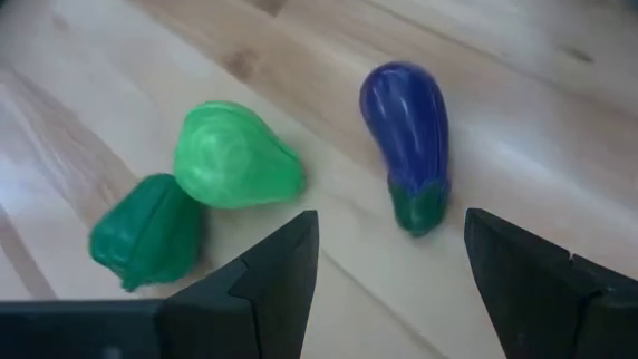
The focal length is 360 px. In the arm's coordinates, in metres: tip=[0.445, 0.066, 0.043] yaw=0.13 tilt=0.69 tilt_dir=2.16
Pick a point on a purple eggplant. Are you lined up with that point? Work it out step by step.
Purple eggplant: at (407, 141)
Where the gripper would land, going straight down: (416, 229)
Gap right in the image ≈ -0.001 m
Gap up in the image ≈ 0.033 m
Image right, in the arm's axes = (cos(yaw), sin(yaw)) = (cos(0.13), sin(0.13)) = (0.992, 0.130)
Image up, in the arm's axes = (-sin(yaw), cos(yaw)) = (-0.130, 0.992)
Move = gap right × image right + gap up × image up = -0.001 × (0.992, 0.130) + 0.033 × (-0.130, 0.992) = (-0.005, 0.033) m
New position = tip + move = (0.445, 0.066) + (-0.005, 0.033) = (0.440, 0.099) m
Length of the move = √((-0.005)² + 0.033²) = 0.033 m
Lined up (within 0.02 m)? 0.033 ≥ 0.02, so no
